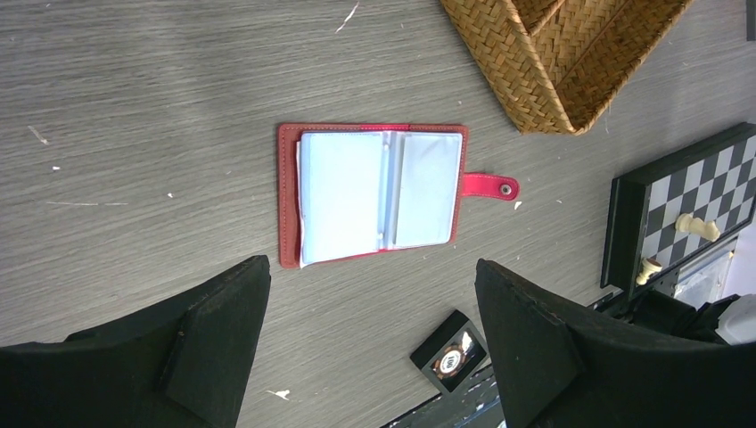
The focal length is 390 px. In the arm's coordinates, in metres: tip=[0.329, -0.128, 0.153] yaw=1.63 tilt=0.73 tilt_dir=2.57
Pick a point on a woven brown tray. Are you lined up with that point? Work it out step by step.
Woven brown tray: pixel (557, 49)
Going straight down, the gripper lands at: (279, 189)
Error right in the picture ≈ 0.259 m
Error up in the picture ≈ 0.103 m
Picture right, in the arm's axes = (cos(yaw), sin(yaw)) = (cos(1.63), sin(1.63)) = (-0.059, 0.998)
Picture up, in the arm's axes = (-sin(yaw), cos(yaw)) = (-0.998, -0.059)
Move = error right * picture right + error up * picture up = 0.259 * (-0.059, 0.998) + 0.103 * (-0.998, -0.059) = (-0.118, 0.252) m
Goal = tip + move = (0.329, -0.128) + (-0.118, 0.252) = (0.211, 0.124) m
Length of the move = sqrt((-0.118)^2 + 0.252^2) = 0.278 m
Lined up (within 0.02 m)? 0.278 >= 0.02, so no
